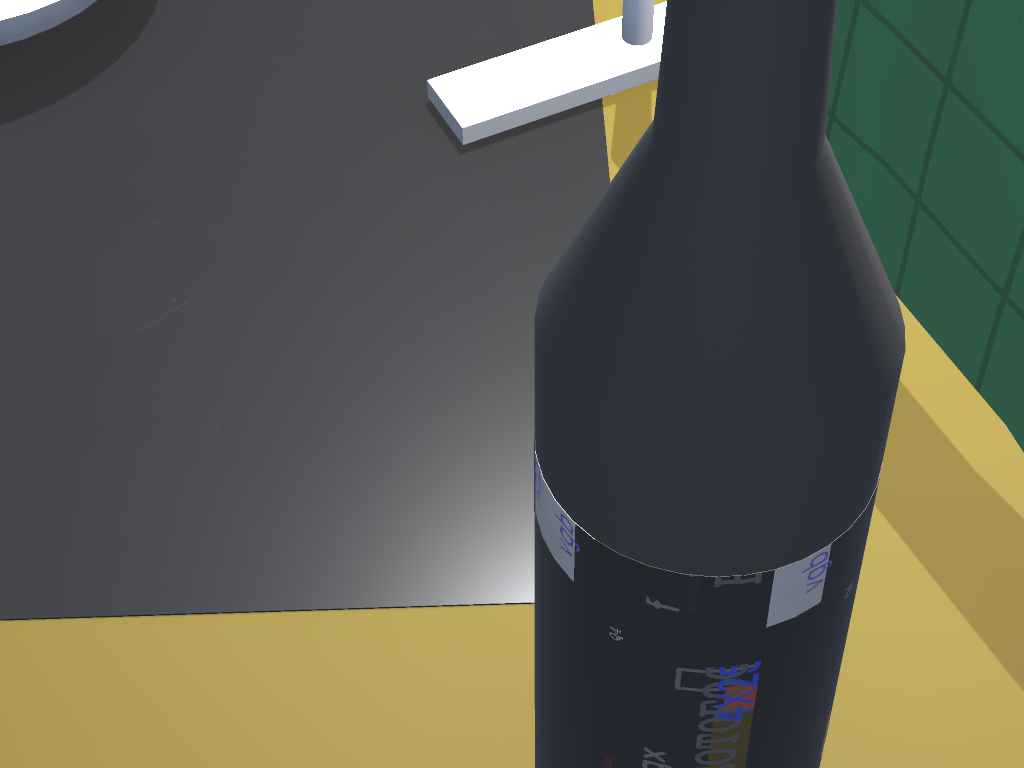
(1) Depth of pixel (971,251) from the viewer? Round it.
Solution: The camera is 22 in from pixel (971,251).
(2) Estimate the real-world distance between pixel (971,251) and pixel (724,315). Round it.
Solution: I get 8 in.
(3) Does the gap between the lens and pixel (526,596) exceed 15 in?
Solution: Yes.
(4) For this image, determine the depth of pixel (25,69). Round it.
Solution: The depth is 30 in.
(5) I need to know which is nearer the camera, pixel (974,118) or pixel (724,315).
Solution: Pretty sure it's pixel (724,315).
(6) which one is more distant pixel (812,398) or pixel (449,649)
Solution: Pixel (449,649), I'd say.
(7) What's the spatial distance between pixel (974,118) and pixel (25,69)? Round it.
Solution: About 15 in.
